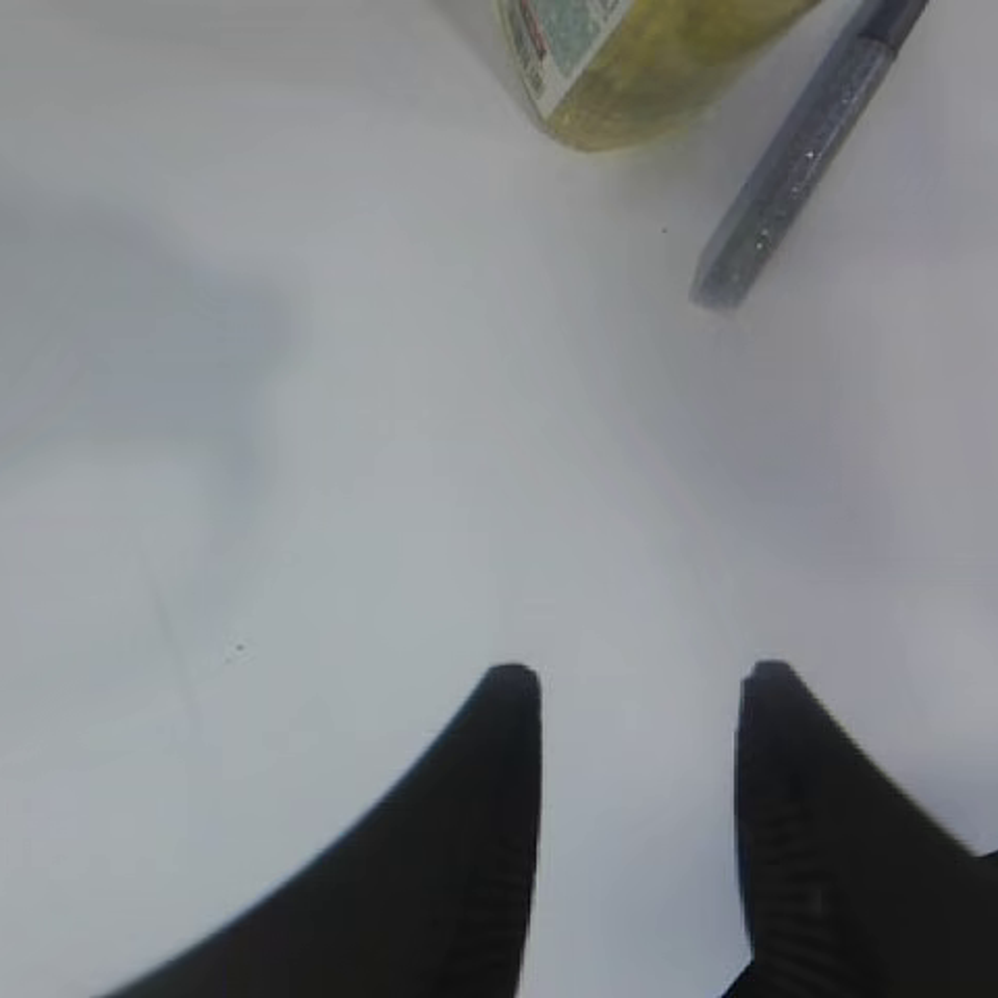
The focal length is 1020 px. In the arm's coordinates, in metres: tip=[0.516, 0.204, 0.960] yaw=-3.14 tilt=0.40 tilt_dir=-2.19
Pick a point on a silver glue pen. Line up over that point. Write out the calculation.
Silver glue pen: pixel (855, 67)
Where the gripper would land: (479, 542)
Error right in the picture ≈ 0.117 m
Error up in the picture ≈ 0.148 m
Picture right, in the arm's axes = (cos(yaw), sin(yaw)) = (cos(-3.14), sin(-3.14)) = (-1.000, -0.002)
Picture up, in the arm's axes = (-sin(yaw), cos(yaw)) = (0.002, -1.000)
Move = error right · picture right + error up · picture up = 0.117 · (-1.000, -0.002) + 0.148 · (0.002, -1.000) = (-0.117, -0.148) m
New position = tip + move = (0.516, 0.204) + (-0.117, -0.148) = (0.399, 0.056) m
Distance to move = √((-0.117)² + (-0.148)²) = 0.189 m
Lined up before moving (within 0.02 m)? 0.189 ≥ 0.02, so no
